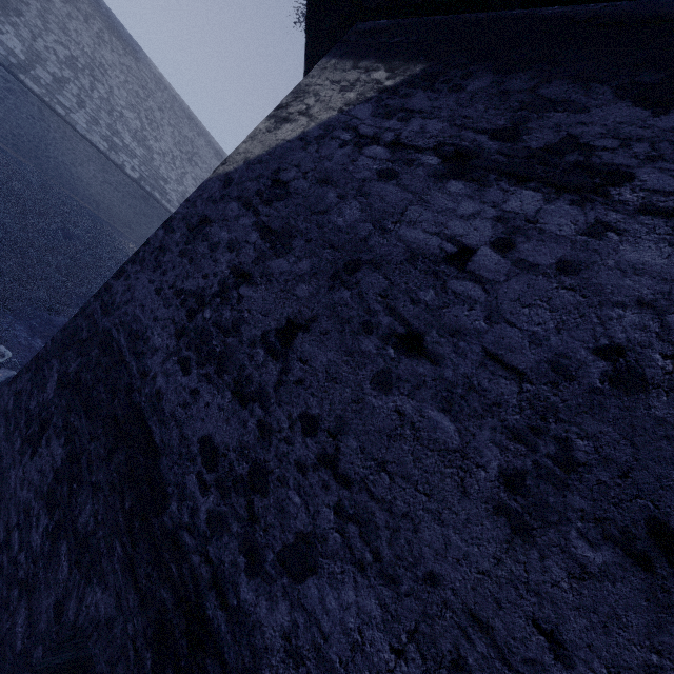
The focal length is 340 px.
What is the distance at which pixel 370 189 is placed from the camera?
289cm

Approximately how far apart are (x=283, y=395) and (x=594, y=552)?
5.84 feet

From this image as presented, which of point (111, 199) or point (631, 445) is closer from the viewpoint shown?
point (631, 445)

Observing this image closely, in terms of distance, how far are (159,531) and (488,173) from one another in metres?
3.41

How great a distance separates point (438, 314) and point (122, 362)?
3139 mm

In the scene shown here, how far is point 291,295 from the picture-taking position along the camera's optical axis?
274 cm

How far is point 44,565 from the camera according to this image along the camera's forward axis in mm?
2727

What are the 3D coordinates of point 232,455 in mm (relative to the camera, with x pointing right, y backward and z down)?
(-726, -2336, 821)

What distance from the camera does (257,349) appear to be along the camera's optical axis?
8.66 feet

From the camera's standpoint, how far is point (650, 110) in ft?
6.69

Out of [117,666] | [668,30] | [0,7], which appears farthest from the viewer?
[0,7]

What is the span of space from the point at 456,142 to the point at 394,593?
9.94 ft

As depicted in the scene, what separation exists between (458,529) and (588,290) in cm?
137

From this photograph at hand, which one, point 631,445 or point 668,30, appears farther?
point 668,30

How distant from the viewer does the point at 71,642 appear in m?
2.43

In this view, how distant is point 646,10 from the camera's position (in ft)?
7.88

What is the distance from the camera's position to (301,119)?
4035mm

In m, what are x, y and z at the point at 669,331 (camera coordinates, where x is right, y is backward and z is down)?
(1.51, -1.53, -0.03)

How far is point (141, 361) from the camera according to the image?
328cm

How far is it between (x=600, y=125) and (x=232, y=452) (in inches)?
127

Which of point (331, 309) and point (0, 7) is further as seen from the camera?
point (0, 7)

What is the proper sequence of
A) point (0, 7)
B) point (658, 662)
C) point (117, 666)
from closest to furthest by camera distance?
point (658, 662) < point (117, 666) < point (0, 7)

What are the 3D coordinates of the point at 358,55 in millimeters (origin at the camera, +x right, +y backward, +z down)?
(264, -4117, -3442)
